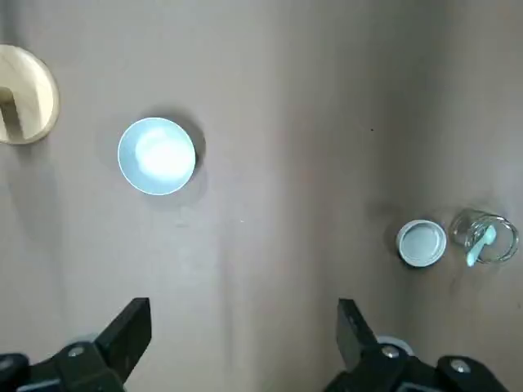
1. What's the planar correction from the current tool axis to the bowl at (157,155) (inches)?
Left: 6.8 in; up: 3.1 in
2. How far in the gripper's pointing direction does the bowl at (157,155) lie beyond the fingertips (inches)?
14.9 in
